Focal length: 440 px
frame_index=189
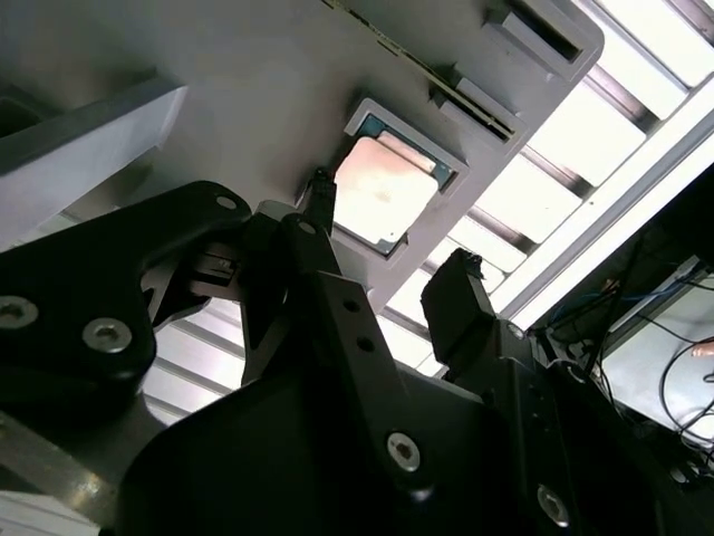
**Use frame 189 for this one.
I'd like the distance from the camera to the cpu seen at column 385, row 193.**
Approximately 203 millimetres.

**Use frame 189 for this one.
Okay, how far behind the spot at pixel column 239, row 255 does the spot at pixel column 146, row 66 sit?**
Approximately 86 millimetres.

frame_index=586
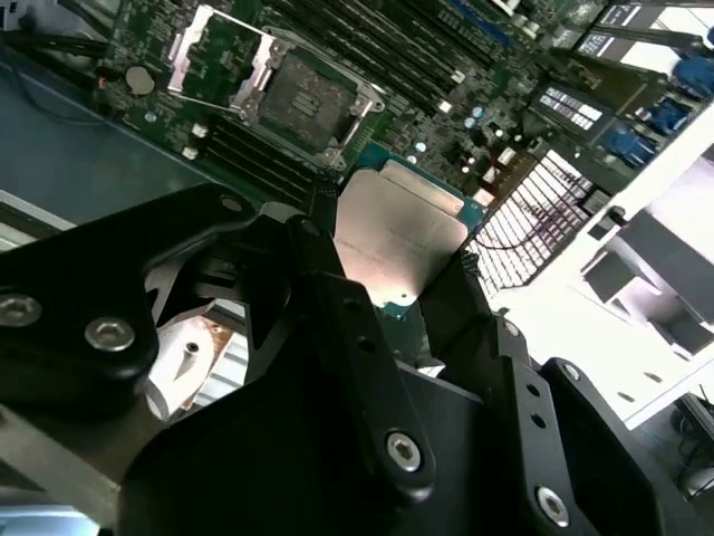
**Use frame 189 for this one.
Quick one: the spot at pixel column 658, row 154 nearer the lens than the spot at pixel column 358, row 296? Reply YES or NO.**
NO.

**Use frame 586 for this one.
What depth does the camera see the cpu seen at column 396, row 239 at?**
Approximately 143 millimetres.

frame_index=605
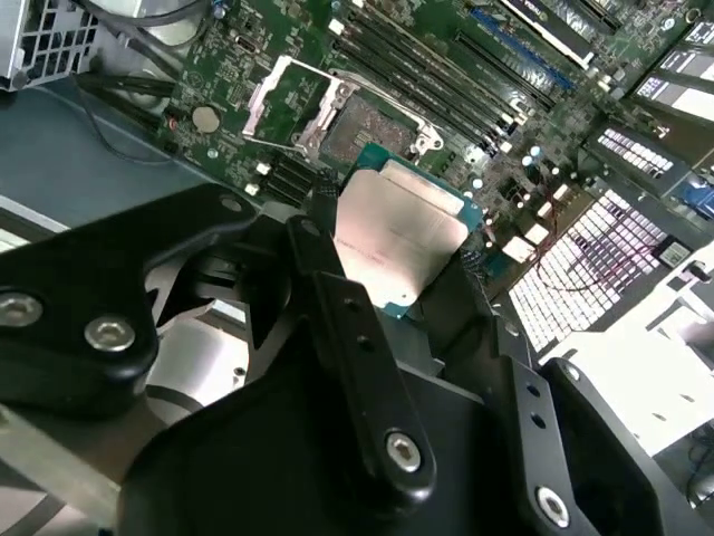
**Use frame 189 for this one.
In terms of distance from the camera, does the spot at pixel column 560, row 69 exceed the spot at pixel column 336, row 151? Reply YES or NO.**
NO.

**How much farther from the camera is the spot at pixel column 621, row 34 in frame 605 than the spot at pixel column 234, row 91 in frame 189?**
110 millimetres.

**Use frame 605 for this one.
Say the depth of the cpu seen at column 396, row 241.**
Approximately 144 millimetres.

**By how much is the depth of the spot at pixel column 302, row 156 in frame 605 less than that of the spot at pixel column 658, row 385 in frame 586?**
165 millimetres.

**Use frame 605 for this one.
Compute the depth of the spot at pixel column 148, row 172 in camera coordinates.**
Approximately 326 millimetres.

